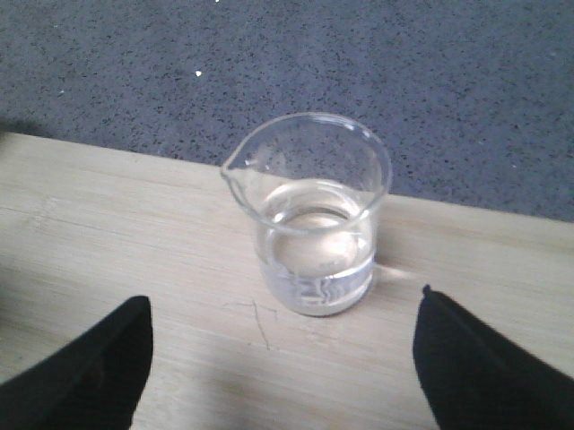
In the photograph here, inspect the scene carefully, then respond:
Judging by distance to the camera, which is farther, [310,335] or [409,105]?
[409,105]

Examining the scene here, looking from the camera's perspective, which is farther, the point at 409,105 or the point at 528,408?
the point at 409,105

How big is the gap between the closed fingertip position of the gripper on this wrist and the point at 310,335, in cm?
4.7

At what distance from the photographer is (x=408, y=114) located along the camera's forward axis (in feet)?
0.856

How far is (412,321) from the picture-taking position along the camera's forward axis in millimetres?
162

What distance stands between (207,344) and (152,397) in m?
0.025

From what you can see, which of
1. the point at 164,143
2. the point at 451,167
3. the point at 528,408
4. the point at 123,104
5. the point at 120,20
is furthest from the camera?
the point at 120,20

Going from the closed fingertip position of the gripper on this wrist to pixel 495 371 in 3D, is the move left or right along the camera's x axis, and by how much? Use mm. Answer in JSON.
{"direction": "right", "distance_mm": 35}

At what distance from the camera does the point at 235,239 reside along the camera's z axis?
0.626 ft

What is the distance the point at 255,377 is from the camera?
0.502 ft

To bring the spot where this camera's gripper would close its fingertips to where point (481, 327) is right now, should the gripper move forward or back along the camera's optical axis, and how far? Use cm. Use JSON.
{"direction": "back", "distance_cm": 2.3}

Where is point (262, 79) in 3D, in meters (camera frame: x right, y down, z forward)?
(-0.019, -0.084, 0.294)

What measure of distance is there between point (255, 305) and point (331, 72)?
0.597 ft

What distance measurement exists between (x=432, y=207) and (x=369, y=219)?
0.035 metres

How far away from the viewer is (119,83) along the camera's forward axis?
0.988ft

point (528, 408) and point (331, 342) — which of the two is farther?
point (331, 342)

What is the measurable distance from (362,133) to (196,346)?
0.099 m

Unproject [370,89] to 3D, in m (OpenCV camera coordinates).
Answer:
(0.051, -0.074, 0.279)

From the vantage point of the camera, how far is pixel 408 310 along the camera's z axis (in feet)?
0.540

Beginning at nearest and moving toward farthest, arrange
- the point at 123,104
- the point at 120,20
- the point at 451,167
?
the point at 451,167
the point at 123,104
the point at 120,20

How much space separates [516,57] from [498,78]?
0.088ft

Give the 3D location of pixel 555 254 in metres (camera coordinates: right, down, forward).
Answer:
(0.104, 0.019, 0.174)

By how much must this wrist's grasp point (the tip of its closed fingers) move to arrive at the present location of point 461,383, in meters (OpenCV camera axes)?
(0.034, 0.005, -0.026)

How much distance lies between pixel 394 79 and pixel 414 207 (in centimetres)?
12.2

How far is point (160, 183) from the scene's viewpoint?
21.5cm

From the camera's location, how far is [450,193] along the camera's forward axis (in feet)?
0.724

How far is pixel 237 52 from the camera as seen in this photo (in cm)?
31.6
